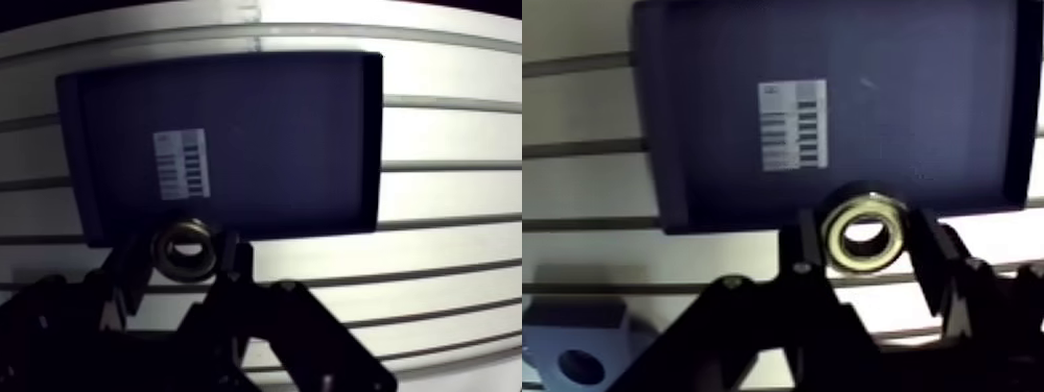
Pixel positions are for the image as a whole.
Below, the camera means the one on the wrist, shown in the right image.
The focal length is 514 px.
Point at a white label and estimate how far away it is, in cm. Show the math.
Location: (791, 124)
Edge pixels: (791, 80), (795, 168)
Size in pixels = √((795 - 791)² + (168 - 80)²) = 88 px
True size ≈ 4.9 cm
Distance from the camera = focal length · true size / size in pixels = 514 · 4.9 / 88 = 28.6 cm
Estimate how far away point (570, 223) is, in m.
0.31
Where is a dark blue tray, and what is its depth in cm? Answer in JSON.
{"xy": [708, 84], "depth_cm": 26.6}
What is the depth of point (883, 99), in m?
0.27
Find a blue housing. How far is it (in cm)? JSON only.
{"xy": [574, 349], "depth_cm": 32.0}
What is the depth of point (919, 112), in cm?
27.6
